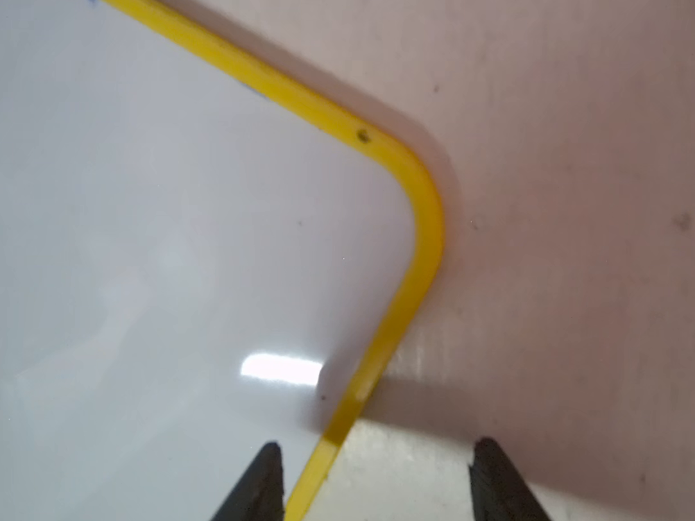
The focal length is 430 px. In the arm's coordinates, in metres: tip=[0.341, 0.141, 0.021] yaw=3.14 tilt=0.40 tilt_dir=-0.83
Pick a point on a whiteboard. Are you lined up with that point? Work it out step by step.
Whiteboard: pixel (106, 261)
Spot straight below the gripper: (404, 420)
Offset right in the picture ≈ -0.085 m
Offset up in the picture ≈ 0.035 m
Picture right, in the arm's axes = (cos(yaw), sin(yaw)) = (cos(3.14), sin(3.14)) = (-1.000, 0.002)
Picture up, in the arm's axes = (-sin(yaw), cos(yaw)) = (-0.002, -1.000)
Move = offset right × picture right + offset up × picture up = -0.085 × (-1.000, 0.002) + 0.035 × (-0.002, -1.000) = (0.085, -0.035) m
New position = tip + move = (0.341, 0.141) + (0.085, -0.035) = (0.426, 0.106) m
Distance to move = √(0.085² + (-0.035)²) = 0.092 m
Lined up (within 0.02 m)? 0.092 ≥ 0.02, so no
